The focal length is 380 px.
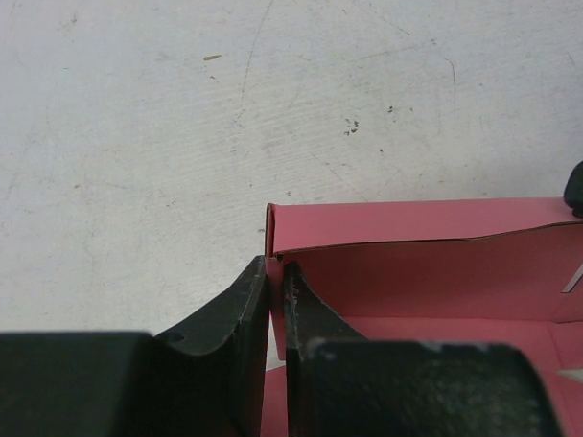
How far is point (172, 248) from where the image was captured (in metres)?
0.214

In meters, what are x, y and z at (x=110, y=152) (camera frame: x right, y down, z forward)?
(-0.117, -0.042, 0.242)

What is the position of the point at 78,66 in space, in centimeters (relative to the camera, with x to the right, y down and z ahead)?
(-15.5, -11.0, 27.2)

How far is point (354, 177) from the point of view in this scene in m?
0.215

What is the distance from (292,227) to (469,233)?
2.19 inches

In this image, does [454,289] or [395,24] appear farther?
[395,24]

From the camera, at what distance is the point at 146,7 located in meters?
0.284

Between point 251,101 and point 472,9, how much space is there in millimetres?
155

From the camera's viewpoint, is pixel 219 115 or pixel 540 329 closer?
pixel 540 329

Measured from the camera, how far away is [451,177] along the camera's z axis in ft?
0.681

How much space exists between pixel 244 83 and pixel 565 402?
0.795 ft

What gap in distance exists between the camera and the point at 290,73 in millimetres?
246

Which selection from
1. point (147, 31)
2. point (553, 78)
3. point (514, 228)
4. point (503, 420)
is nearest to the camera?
point (503, 420)

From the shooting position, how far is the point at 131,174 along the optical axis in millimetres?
234

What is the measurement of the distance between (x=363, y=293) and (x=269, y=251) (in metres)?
0.060

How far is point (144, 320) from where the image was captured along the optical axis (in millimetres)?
201

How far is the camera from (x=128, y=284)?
0.210 meters
